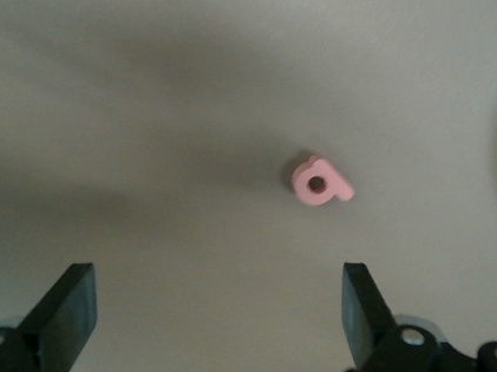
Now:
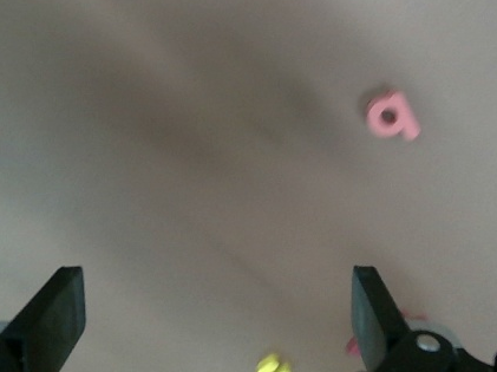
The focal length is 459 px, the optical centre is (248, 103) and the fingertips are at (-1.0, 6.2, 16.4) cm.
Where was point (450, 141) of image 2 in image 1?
[388, 189]
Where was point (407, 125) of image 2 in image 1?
[340, 188]
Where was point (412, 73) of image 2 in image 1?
[329, 133]
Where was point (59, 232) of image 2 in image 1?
out of view
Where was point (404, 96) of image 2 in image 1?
[328, 161]
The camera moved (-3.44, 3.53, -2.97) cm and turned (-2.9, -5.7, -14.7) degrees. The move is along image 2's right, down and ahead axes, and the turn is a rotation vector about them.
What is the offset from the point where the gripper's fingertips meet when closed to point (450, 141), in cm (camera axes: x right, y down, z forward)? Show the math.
In image 1: (388, 189)
Lens distortion: small
Corrected for the turn = (388, 189) rotated by (2.9, 5.7, 14.7) degrees = (413, 207)
Shift in y = 207 - 141 = 66 px
Pixels from centre = 207 - 103 = 104 px
Depth = (focal length * move down - pixels from centre * move ahead) / shift = (459 * 3.53 - 104 * (-2.97)) / 66 = (1620.27 - (-308.88)) / 66 = 1929.15 / 66 = 29.2 cm
Right of the camera ≈ 13.0 cm
Down from the camera ≈ 2.4 cm
From the fingertips = (right, down, depth) - fingertips = (13.0, 2.4, 29.2) - (-1.0, 6.2, 16.4) = (14.0, -3.8, 12.8) cm
Between the fingers? no
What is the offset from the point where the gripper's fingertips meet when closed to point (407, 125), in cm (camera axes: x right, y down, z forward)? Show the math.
In image 1: (340, 188)
Lens distortion: small
Corrected for the turn = (340, 188) rotated by (2.9, 5.7, 14.7) degrees = (365, 193)
Shift in y = 193 - 125 = 68 px
Pixels from centre = 193 - 103 = 90 px
Depth = (focal length * move down - pixels from centre * move ahead) / shift = (459 * 3.53 - 90 * (-2.97)) / 68 = (1620.27 - (-267.3)) / 68 = 1887.57 / 68 = 27.8 cm
Right of the camera = (x - centre x) * depth / focal length = (407 - 248) * 27.8 / 459 = 9.6 cm
Down from the camera = (y - centre y) * depth / focal length = (125 - 103) * 27.8 / 459 = 1.3 cm
From the fingertips = (right, down, depth) - fingertips = (9.6, 1.3, 27.8) - (-1.0, 6.2, 16.4) = (10.6, -4.9, 11.4) cm
Between the fingers? no
